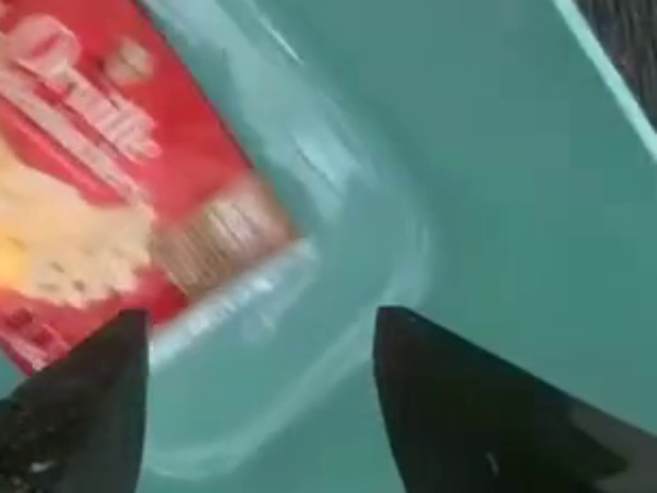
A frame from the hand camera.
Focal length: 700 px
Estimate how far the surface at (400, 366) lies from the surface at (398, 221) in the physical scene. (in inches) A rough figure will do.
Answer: 6
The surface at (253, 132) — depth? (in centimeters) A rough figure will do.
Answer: 23
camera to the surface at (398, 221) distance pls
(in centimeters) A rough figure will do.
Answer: 26
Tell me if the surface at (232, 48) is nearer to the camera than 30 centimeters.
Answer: Yes
